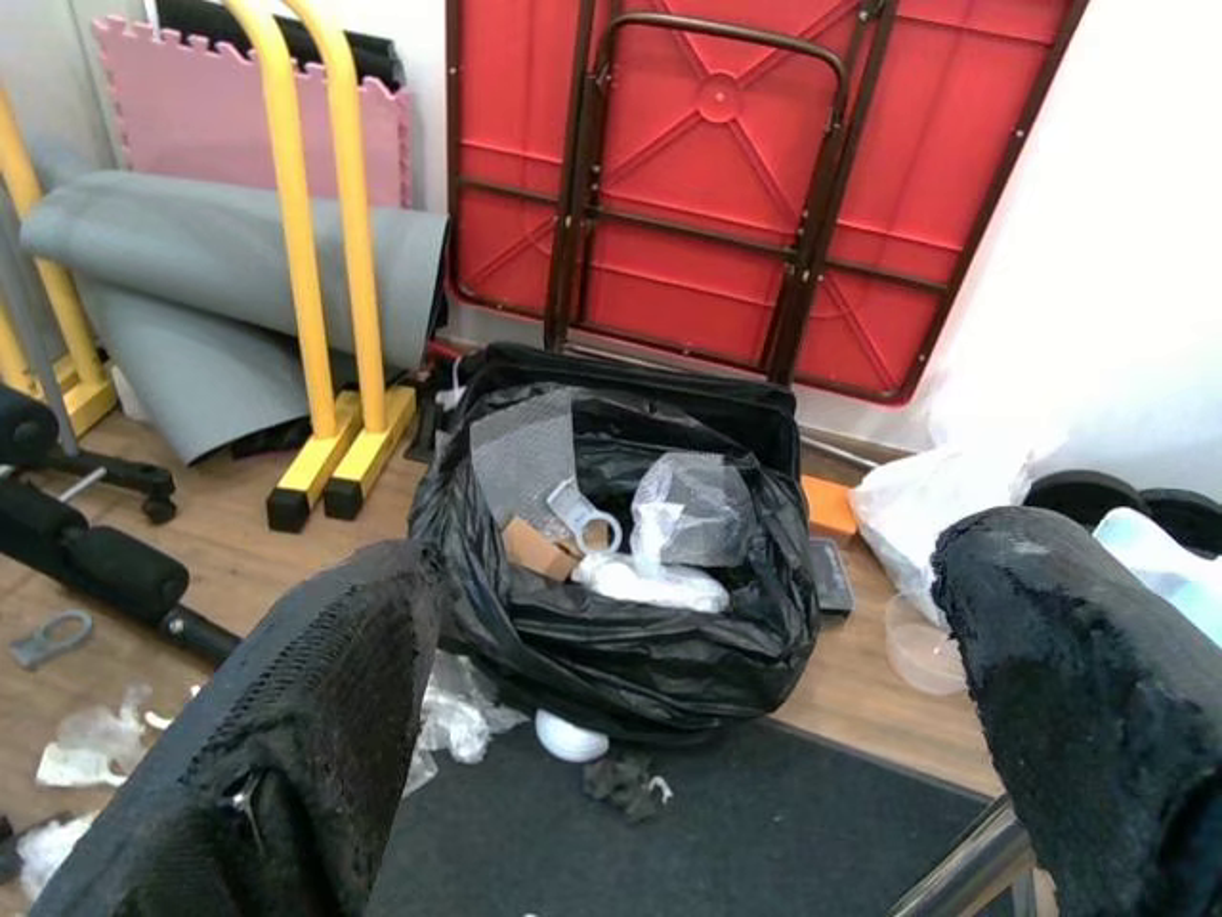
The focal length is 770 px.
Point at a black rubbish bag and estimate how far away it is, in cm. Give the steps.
Pixel: (631, 669)
Edges: (410, 518), (812, 580)
Apparent size = sqrt((812 - 410)^2 + (580 - 518)^2) = 407 px
Actual size: about 47.4 cm
Depth = focal length * actual size / apparent size = 770 * 47.4 / 407 = 89.7 cm
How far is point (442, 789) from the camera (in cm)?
86.2
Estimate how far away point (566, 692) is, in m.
0.87
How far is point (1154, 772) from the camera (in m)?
0.06
